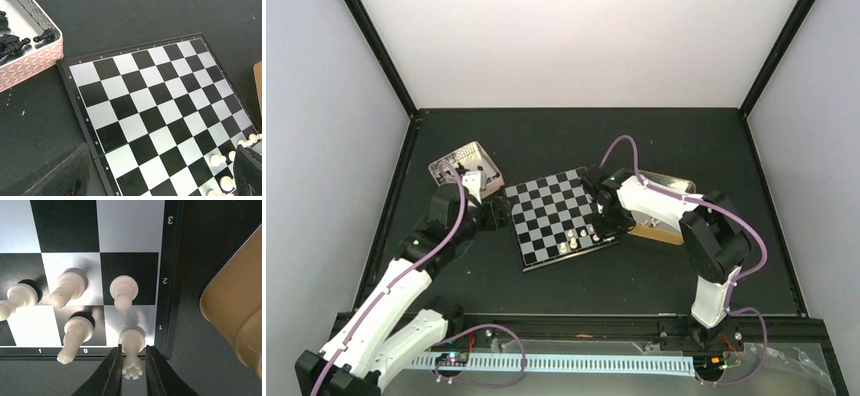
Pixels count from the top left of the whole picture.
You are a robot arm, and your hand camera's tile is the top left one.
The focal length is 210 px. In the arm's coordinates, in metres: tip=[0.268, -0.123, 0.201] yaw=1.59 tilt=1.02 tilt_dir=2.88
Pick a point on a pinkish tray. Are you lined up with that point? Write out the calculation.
Pinkish tray: pixel (29, 59)
Going straight down, the gripper lands at: (101, 183)
Offset right in the picture: about -0.108 m
Offset up in the picture: about 0.128 m
Picture right, in the arm's axes = (cos(yaw), sin(yaw)) = (cos(1.59), sin(1.59)) = (-0.019, 1.000)
Picture up, in the arm's axes = (-sin(yaw), cos(yaw)) = (-1.000, -0.019)
Move = offset right * picture right + offset up * picture up = -0.108 * (-0.019, 1.000) + 0.128 * (-1.000, -0.019) = (-0.126, -0.110) m
Goal = tip + move = (0.268, -0.123) + (-0.126, -0.110) = (0.142, -0.233) m
Distance to move = sqrt((-0.126)^2 + (-0.110)^2) = 0.167 m
Lined up (within 0.02 m)? 0.167 >= 0.02, so no
